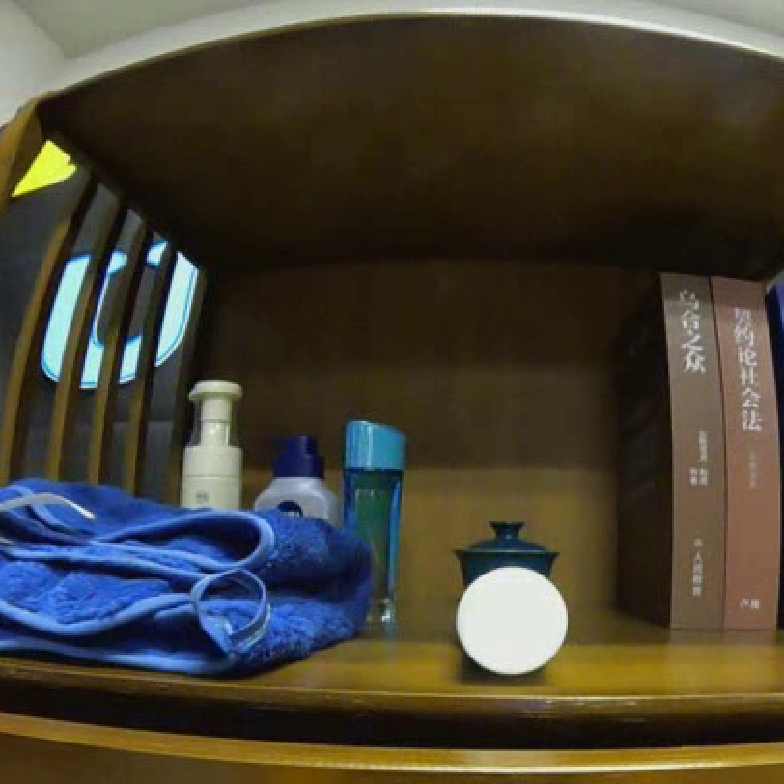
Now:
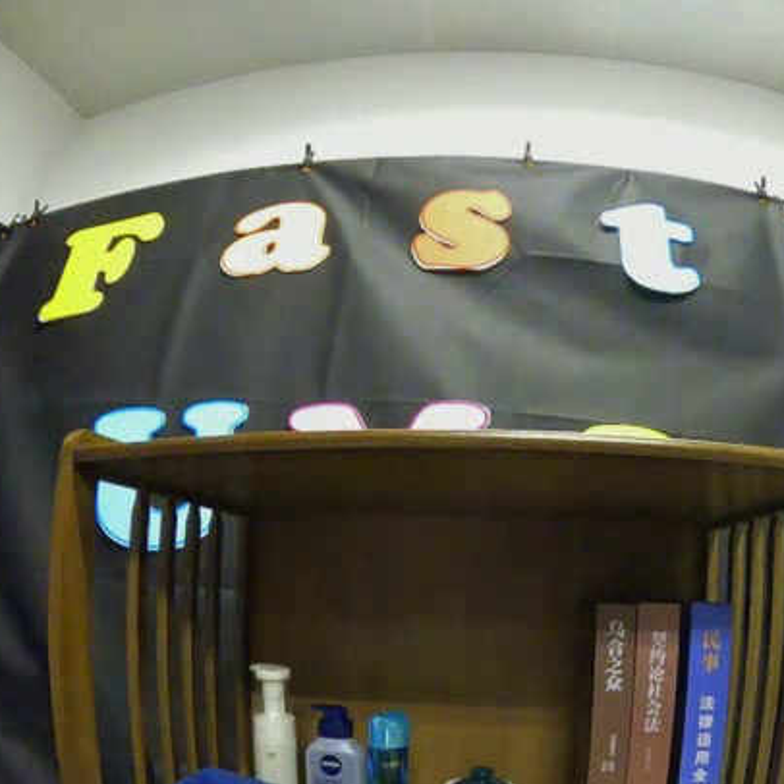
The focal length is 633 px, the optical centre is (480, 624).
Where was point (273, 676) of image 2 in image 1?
[216, 392]
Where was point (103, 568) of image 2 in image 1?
[44, 418]
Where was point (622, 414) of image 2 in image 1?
hidden
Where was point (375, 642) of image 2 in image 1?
[356, 395]
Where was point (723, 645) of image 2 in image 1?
out of view
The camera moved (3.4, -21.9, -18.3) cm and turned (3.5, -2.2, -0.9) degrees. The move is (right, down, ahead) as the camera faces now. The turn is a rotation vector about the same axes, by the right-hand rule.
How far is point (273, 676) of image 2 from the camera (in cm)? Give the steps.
Same point in image 1: (216, 392)
Lens distortion: too large to triangulate
Estimated depth ≈ 57.8 cm
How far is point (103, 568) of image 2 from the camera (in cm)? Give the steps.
Same point in image 1: (44, 418)
Lens distortion: too large to triangulate
Estimated depth ≈ 100.2 cm
